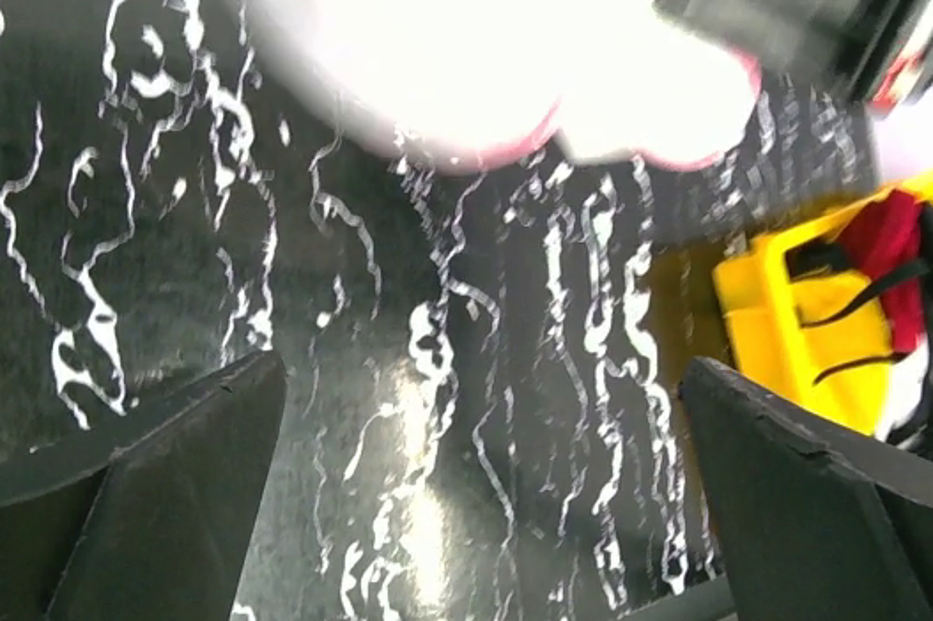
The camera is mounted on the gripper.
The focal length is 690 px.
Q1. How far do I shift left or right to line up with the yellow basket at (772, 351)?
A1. right by 20.4 centimeters

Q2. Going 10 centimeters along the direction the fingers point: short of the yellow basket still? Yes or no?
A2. yes

